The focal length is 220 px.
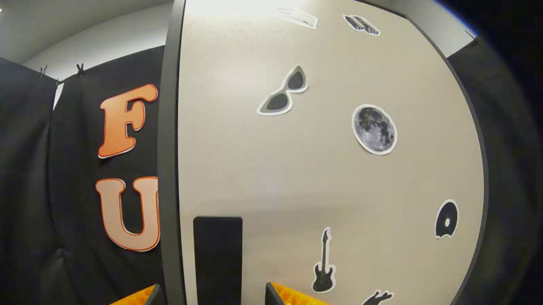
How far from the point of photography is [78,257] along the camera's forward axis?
538 mm

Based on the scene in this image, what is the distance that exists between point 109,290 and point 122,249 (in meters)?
0.25

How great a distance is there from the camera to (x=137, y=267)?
60.0cm

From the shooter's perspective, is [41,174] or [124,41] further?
[124,41]

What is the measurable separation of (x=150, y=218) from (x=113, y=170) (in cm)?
25.3

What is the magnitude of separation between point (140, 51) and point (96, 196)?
2.410ft

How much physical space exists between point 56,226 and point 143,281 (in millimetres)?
468

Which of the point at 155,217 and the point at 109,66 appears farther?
the point at 109,66

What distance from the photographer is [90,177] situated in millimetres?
646

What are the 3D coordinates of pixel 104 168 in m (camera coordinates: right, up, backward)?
(-0.608, -0.041, -0.660)

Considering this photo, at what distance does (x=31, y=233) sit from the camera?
0.42 m

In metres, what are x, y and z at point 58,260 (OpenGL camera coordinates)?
(-0.828, -0.464, -0.477)

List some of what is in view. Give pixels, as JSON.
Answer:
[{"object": "guitar", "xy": [323, 263]}, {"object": "moon", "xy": [373, 128]}, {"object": "black disc", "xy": [446, 219]}, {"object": "shoe cabinet door", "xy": [328, 199]}, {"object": "dark upright handle", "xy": [217, 284]}]

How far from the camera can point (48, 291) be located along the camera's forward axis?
0.36m

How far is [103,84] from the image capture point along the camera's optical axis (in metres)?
0.73

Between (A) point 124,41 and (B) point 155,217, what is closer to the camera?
(B) point 155,217

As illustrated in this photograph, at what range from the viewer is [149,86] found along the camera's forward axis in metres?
0.73

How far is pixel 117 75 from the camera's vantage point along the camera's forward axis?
2.434 ft
